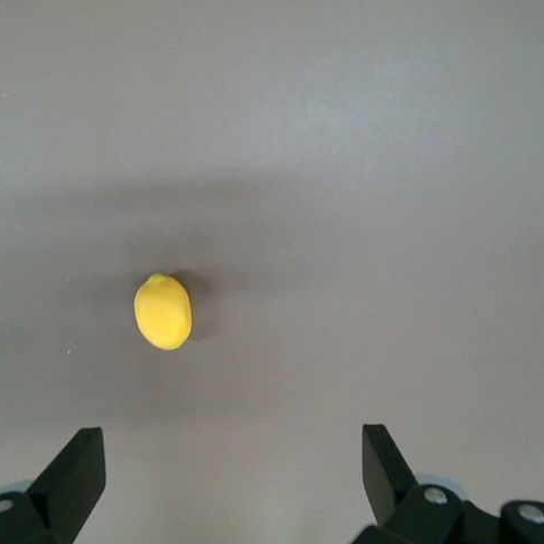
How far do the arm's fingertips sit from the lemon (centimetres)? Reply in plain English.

Right now, the lemon is 33.6 centimetres from the gripper tips.

